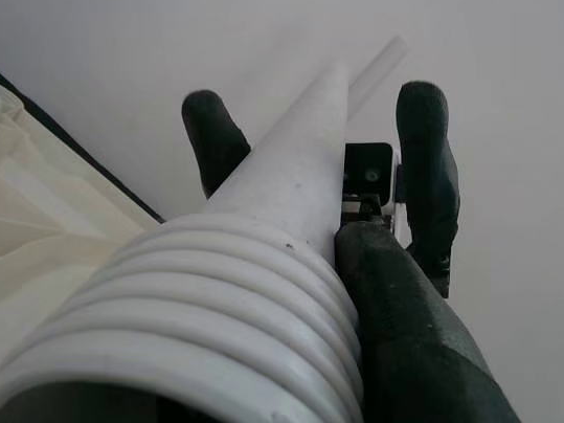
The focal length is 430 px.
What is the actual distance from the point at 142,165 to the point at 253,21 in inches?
11.37

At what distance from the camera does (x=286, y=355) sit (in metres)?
0.070

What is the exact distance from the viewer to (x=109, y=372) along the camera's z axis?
2.57 inches

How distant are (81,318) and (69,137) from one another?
0.701 metres

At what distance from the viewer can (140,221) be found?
0.573 metres

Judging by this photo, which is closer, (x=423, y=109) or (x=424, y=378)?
(x=424, y=378)

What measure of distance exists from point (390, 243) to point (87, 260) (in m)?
0.391

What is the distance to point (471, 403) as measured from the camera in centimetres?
6.4

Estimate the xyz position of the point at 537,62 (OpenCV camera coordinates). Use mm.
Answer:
(350, -205, 566)

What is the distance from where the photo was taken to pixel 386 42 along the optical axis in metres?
0.608

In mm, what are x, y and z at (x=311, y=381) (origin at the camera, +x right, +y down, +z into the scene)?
(5, 27, 69)

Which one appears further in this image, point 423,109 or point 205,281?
point 423,109

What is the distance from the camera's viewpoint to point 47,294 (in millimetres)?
353

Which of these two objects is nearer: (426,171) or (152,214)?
(426,171)

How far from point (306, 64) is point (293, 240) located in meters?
0.603

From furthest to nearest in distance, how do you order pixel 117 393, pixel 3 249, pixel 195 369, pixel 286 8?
pixel 286 8 > pixel 3 249 > pixel 117 393 > pixel 195 369

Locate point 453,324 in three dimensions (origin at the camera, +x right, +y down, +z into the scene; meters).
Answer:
(0.029, 0.019, 0.072)

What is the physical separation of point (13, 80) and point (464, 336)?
798mm

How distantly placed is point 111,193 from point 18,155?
115 millimetres

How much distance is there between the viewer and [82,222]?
0.513 metres

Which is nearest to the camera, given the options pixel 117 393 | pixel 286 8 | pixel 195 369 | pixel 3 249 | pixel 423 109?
pixel 195 369

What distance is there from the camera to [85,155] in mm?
684

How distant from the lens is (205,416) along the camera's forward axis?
7.9 centimetres
